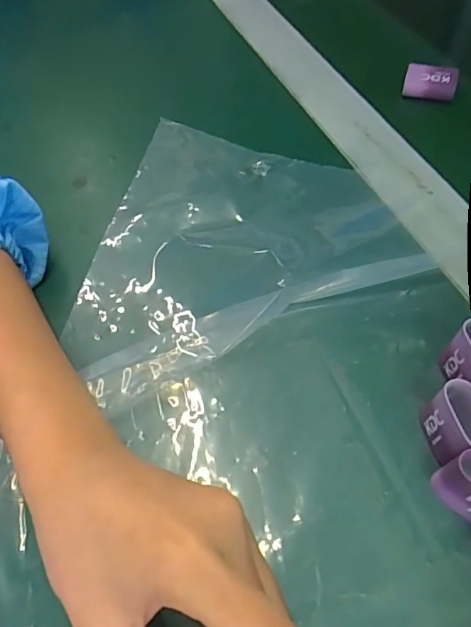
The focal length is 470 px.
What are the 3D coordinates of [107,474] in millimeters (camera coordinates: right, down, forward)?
(-53, 67, 195)

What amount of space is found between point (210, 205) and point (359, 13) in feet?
1.275

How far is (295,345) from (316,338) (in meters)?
0.013

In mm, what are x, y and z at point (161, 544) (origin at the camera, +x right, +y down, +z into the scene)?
(-26, 80, 162)

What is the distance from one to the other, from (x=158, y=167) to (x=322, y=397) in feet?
0.735

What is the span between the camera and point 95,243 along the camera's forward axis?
1.080 feet

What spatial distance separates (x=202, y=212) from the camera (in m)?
0.336

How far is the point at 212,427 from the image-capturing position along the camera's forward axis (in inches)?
10.16

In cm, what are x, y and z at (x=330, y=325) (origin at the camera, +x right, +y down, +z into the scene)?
(5.8, 0.8, 28.2)

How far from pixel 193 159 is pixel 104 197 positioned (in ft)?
0.252

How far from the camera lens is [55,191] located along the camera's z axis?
36.3 cm

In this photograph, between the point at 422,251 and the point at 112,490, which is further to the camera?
the point at 422,251

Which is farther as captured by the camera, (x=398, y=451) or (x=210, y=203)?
(x=210, y=203)

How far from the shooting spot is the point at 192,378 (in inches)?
10.67

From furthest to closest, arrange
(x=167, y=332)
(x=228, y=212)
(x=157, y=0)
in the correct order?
(x=157, y=0), (x=228, y=212), (x=167, y=332)

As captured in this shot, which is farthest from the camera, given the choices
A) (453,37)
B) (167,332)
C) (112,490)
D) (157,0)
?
(453,37)

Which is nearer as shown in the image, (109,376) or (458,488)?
(458,488)

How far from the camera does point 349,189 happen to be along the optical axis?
12.65 inches

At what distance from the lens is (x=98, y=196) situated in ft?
1.169

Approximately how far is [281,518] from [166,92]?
464 mm

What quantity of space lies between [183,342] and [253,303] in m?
0.049

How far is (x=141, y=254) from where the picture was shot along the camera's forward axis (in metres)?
0.321

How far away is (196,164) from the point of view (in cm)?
36.6
